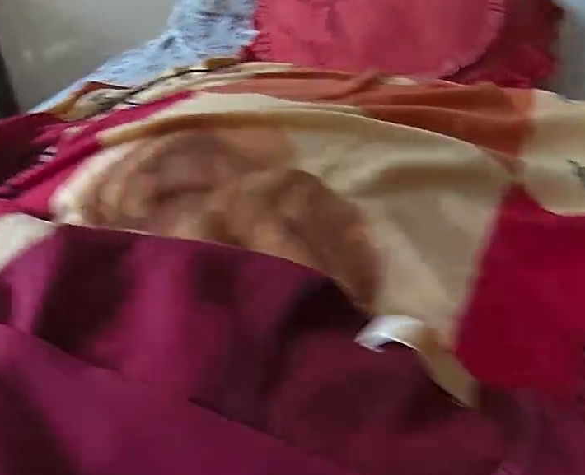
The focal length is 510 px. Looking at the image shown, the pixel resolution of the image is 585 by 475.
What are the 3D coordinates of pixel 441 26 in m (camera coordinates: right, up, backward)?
(0.160, 0.232, -0.495)

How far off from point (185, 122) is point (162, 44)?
0.632 m

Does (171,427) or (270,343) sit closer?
(171,427)

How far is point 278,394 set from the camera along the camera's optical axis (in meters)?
0.159

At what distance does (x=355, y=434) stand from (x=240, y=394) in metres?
0.039

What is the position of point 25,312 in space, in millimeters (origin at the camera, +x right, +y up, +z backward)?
(-107, -26, -184)

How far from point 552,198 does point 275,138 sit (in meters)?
0.178

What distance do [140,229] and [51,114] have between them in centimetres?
31.2

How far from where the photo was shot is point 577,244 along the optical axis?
27.6 centimetres

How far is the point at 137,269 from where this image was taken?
202 mm

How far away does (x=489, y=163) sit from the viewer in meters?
0.304

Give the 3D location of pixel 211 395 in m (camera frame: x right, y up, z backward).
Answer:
(-0.026, -0.051, -0.156)

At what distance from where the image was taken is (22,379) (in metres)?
0.165

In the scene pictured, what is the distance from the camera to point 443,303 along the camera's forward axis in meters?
0.255

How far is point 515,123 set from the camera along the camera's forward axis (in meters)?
0.345

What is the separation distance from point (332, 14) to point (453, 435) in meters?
0.542

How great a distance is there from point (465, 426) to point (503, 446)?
15 mm

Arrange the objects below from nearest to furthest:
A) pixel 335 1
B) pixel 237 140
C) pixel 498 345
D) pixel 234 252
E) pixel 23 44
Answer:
pixel 234 252 < pixel 498 345 < pixel 237 140 < pixel 335 1 < pixel 23 44

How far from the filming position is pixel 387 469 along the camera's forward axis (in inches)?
5.43

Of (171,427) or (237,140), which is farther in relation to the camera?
(237,140)

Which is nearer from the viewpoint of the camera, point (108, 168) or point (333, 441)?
point (333, 441)

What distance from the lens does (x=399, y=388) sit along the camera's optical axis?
0.164m

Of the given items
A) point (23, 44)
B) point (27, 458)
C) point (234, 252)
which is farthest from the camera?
point (23, 44)
